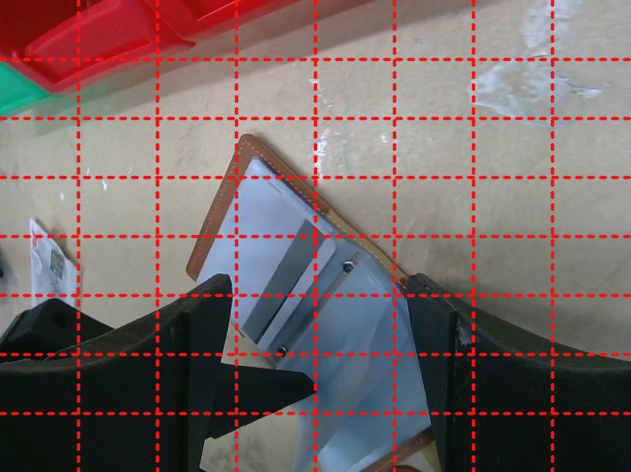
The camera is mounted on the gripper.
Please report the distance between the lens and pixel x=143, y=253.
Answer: About 27 centimetres.
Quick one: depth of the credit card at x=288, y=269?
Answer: About 19 centimetres.
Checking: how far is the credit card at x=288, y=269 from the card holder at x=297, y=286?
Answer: About 1 centimetre.
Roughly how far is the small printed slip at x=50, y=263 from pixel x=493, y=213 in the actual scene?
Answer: About 38 centimetres.
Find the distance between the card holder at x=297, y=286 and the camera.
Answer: About 19 centimetres.
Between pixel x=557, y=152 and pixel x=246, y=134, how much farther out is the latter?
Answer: About 6 centimetres.
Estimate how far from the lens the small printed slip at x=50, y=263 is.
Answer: About 35 centimetres.
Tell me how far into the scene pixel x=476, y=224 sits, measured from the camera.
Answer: About 14 centimetres.
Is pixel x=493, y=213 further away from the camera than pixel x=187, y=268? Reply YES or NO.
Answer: NO.
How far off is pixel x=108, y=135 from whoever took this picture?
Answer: About 26 centimetres.
